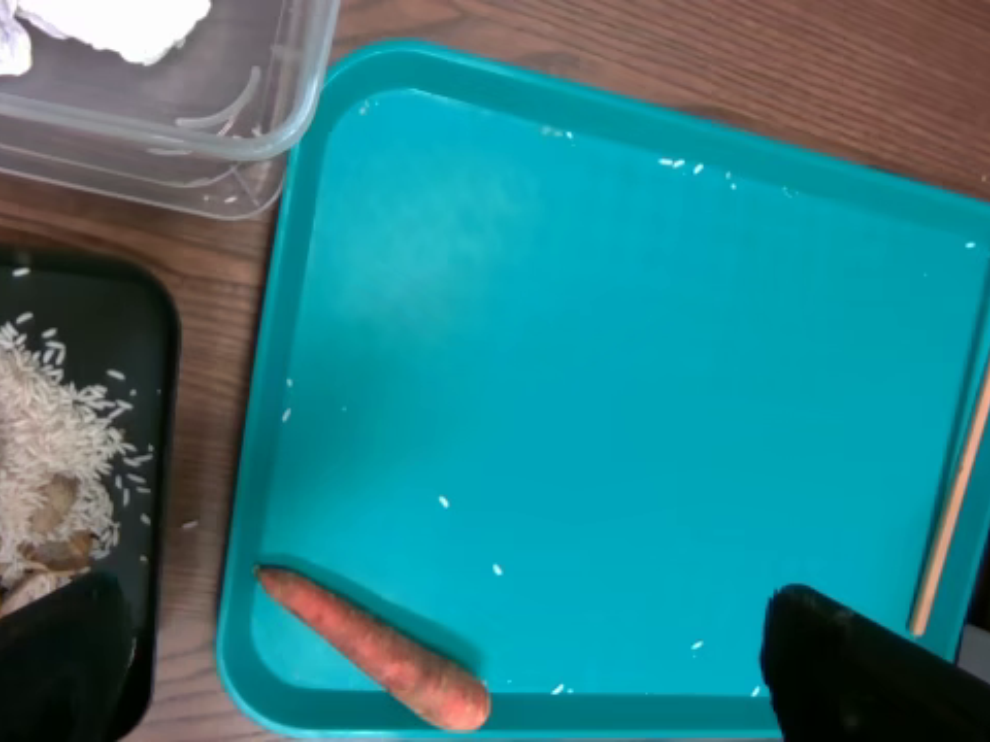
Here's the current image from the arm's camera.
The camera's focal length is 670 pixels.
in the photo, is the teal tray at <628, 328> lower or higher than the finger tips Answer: Higher.
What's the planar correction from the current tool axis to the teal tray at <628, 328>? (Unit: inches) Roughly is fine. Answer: Right: 3 inches, down: 2 inches.
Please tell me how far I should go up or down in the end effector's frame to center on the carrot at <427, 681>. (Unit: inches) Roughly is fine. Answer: Down: 7 inches.
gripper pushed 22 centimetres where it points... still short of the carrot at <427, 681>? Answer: No.
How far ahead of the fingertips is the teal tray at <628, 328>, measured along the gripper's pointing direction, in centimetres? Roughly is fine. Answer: 23 centimetres.
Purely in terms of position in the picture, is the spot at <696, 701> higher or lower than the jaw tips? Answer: Lower.
